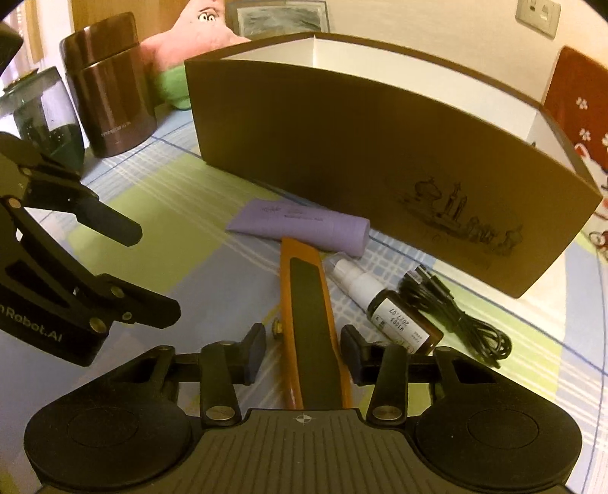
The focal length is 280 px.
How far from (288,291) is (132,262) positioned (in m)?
0.138

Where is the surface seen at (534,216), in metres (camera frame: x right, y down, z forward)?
(0.149, -0.029, 0.136)

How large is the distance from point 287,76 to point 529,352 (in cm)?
27.1

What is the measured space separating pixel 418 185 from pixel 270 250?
11.8cm

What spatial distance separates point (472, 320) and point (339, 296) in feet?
0.310

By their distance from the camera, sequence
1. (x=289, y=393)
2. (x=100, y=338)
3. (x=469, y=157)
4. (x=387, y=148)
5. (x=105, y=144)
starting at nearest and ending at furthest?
(x=100, y=338) < (x=289, y=393) < (x=469, y=157) < (x=387, y=148) < (x=105, y=144)

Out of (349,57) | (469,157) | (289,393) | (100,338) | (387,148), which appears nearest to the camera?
(100,338)

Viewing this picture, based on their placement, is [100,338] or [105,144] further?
[105,144]

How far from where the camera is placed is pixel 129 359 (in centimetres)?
15.3

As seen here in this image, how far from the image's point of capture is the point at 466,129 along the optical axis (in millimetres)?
130

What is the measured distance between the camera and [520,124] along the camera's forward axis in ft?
0.854

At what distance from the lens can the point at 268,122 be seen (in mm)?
204

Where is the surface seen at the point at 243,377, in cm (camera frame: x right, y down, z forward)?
(-2.0, 3.9, 8.9)

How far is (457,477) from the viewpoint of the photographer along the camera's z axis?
3.5 cm

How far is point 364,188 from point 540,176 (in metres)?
0.128

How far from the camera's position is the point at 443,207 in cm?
17.7

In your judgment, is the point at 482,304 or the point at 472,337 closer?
the point at 472,337

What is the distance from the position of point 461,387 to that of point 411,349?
0.092 m

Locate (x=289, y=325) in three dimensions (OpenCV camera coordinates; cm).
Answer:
(-0.7, 3.1, 14.0)

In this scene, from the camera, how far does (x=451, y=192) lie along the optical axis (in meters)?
0.165

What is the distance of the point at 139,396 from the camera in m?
0.056

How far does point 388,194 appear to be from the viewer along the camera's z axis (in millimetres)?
197

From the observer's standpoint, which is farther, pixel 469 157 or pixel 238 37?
pixel 238 37
